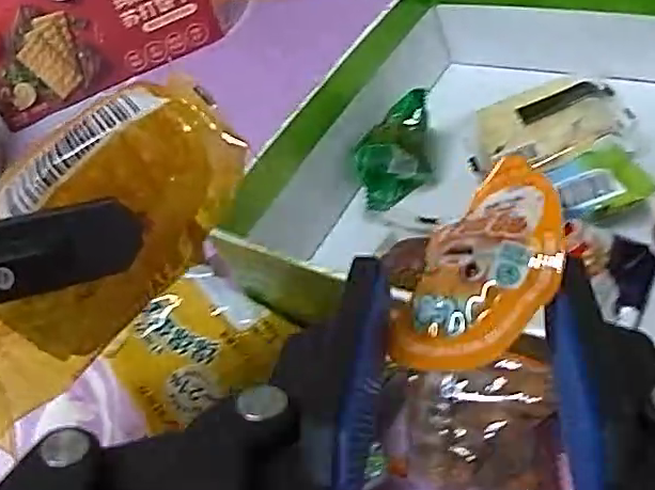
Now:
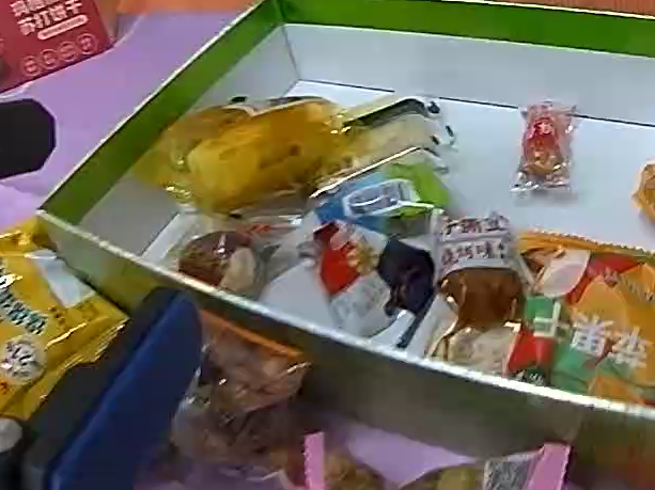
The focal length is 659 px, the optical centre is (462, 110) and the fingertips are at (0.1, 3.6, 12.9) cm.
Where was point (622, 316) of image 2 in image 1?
out of view
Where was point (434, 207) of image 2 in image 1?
[647, 196]
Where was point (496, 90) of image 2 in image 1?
out of view
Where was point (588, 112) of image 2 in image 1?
out of view
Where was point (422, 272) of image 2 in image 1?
[641, 265]
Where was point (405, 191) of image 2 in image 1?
[608, 181]
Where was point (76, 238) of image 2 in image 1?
[247, 252]
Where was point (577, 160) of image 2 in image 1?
out of view
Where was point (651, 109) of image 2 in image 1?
out of view
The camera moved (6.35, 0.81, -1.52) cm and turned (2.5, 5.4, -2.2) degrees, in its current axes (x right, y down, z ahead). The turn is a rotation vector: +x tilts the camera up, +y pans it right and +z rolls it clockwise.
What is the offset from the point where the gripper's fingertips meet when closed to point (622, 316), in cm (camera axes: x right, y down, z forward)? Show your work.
Match in image 1: out of view, so can't triangulate
Depth by eye: about 22.4 cm
Right of the camera: about 5.8 cm
Down from the camera: about 7.4 cm
From the fingertips = (right, down, depth) - fingertips = (5.8, 7.4, 22.4) - (0.1, 3.6, 12.9) = (5.7, 3.8, 9.5) cm
Would the fingertips close on that exact spot? no
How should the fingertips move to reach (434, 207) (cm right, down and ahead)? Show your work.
Match in image 1: (647, 196)
Lens distortion: small
Corrected for the turn = (647, 196) rotated by (-2.5, -5.4, 2.2) degrees = (579, 229)
Parallax in x = 579 - 434 = 145 px
Pixels from centre = 579 - 462 = 117 px
Depth = (focal length * move right - pixels from centre * move ahead) / parallax = (659 * 6.35 - 117 * (-1.52)) / 145 = (4184.65 - (-177.84)) / 145 = 4362.49 / 145 = 30.1 cm
Right of the camera = (x - centre x) * depth / focal length = (434 - 462) * 30.1 / 659 = -1.3 cm
Down from the camera = (y - centre y) * depth / focal length = (207 - 110) * 30.1 / 659 = 4.4 cm
From the fingertips = (right, down, depth) - fingertips = (-1.3, 4.4, 30.1) - (0.1, 3.6, 12.9) = (-1.4, 0.8, 17.2) cm
Would the fingertips close on that exact spot? no
